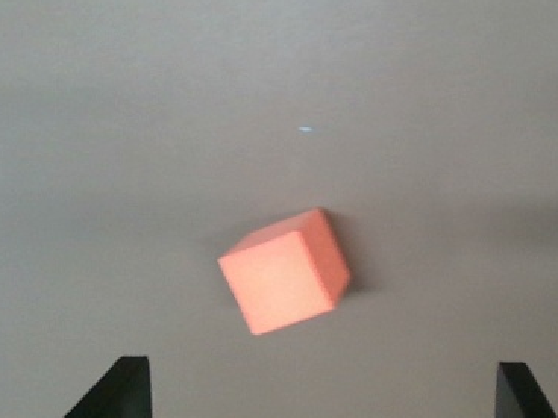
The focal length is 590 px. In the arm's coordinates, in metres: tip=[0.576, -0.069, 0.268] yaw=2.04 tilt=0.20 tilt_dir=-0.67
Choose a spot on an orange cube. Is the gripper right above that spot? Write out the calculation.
Orange cube: pixel (287, 273)
Going straight down, the gripper lands at: (413, 195)
Offset right in the picture ≈ -0.074 m
Offset up in the picture ≈ -0.038 m
Picture right, in the arm's axes = (cos(yaw), sin(yaw)) = (cos(2.04), sin(2.04)) = (-0.452, 0.892)
Picture up, in the arm's axes = (-sin(yaw), cos(yaw)) = (-0.892, -0.452)
Move = offset right × picture right + offset up × picture up = -0.074 × (-0.452, 0.892) + (-0.038) × (-0.892, -0.452) = (0.067, -0.049) m
Goal = tip + move = (0.576, -0.069) + (0.067, -0.049) = (0.643, -0.118) m
Distance to move = √(0.067² + (-0.049)²) = 0.083 m
Lined up (within 0.02 m)? 0.083 ≥ 0.02, so no
